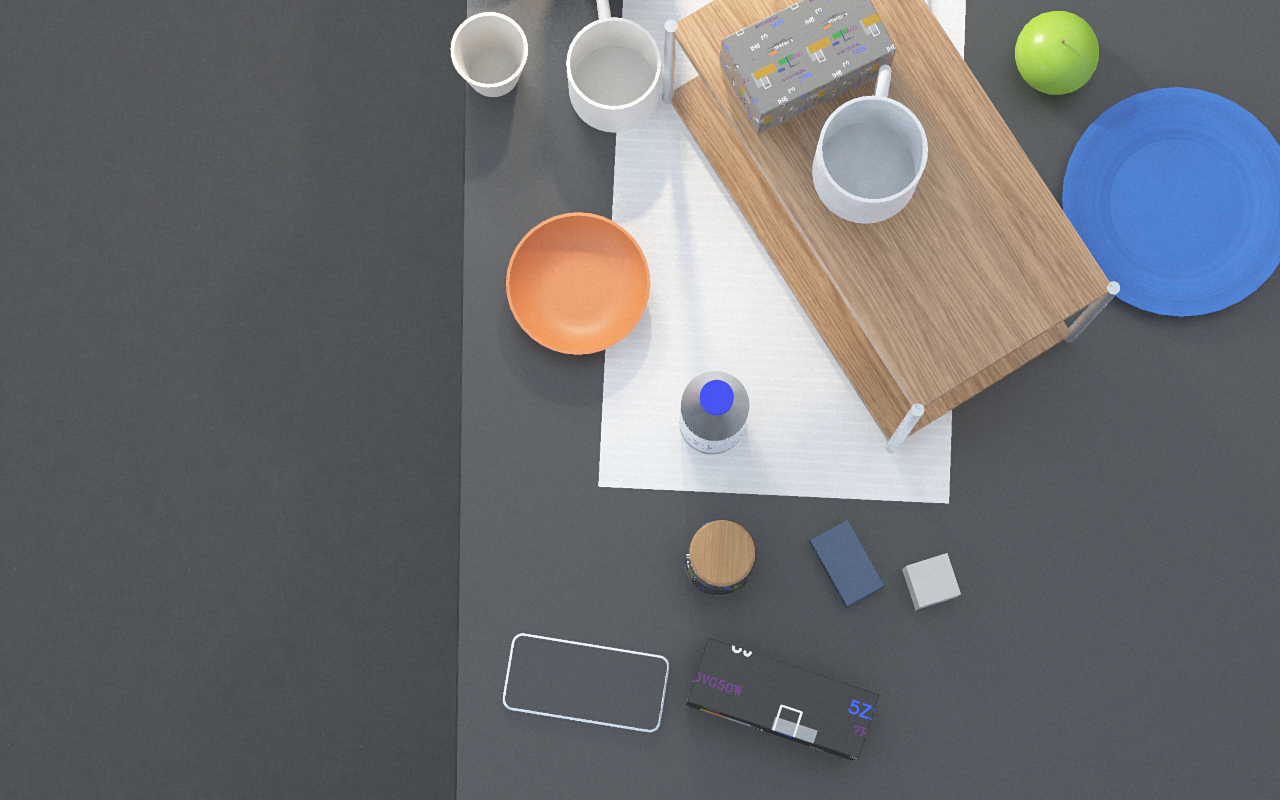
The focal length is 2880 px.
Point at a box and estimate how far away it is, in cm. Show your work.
Position in the image: (782, 699)
Edges: (697, 671), (868, 728)
Size in the image = sqrt((868 - 697)**2 + (728 - 671)**2) = 180 px
Real size ~ 16.0 cm
Distance = focal length * real size / size in the image = 2880 * 16.0 / 180 = 256.0 cm
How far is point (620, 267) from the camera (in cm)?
269.7
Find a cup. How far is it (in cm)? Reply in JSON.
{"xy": [489, 53], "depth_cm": 273.0}
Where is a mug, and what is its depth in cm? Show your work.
Position in the image: (613, 73)
Edges: (584, 121), (642, 27)
Size in the image = sqrt((642 - 584)**2 + (121 - 27)**2) = 110 px
Real size ~ 10.4 cm
Distance = focal length * real size / size in the image = 2880 * 10.4 / 110 = 272.3 cm
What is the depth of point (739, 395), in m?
2.554
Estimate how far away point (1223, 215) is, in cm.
270.9
